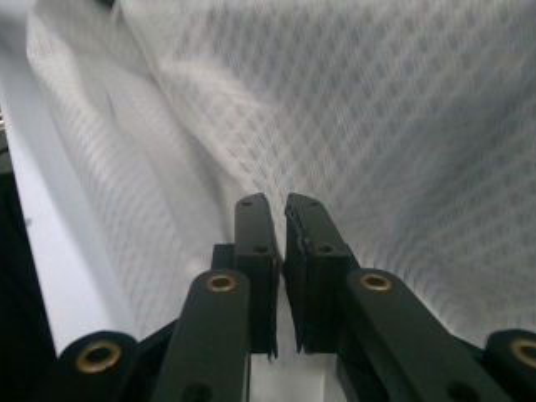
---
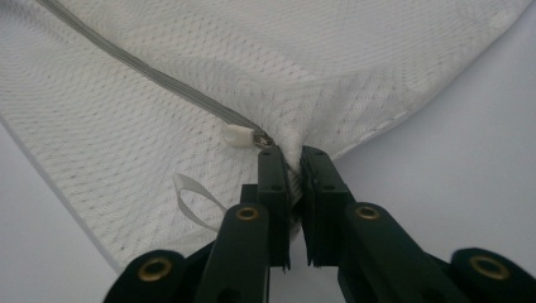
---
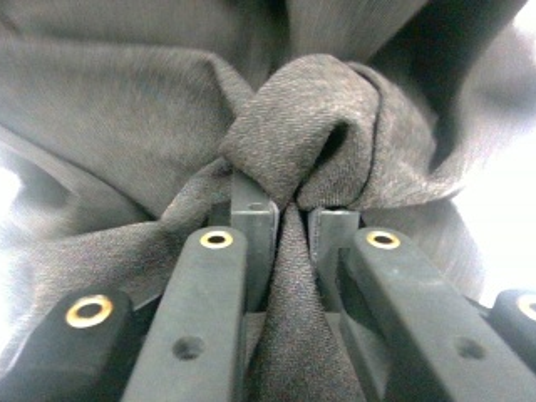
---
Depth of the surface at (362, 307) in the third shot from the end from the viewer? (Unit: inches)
2.4 inches

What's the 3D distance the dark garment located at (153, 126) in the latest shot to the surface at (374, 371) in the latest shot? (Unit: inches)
4.2 inches

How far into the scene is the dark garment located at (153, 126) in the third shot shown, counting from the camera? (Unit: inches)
5.2 inches

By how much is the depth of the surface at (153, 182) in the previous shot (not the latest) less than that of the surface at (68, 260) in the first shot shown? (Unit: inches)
1.4 inches

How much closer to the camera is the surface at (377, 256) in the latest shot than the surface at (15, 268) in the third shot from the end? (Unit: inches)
7.6 inches

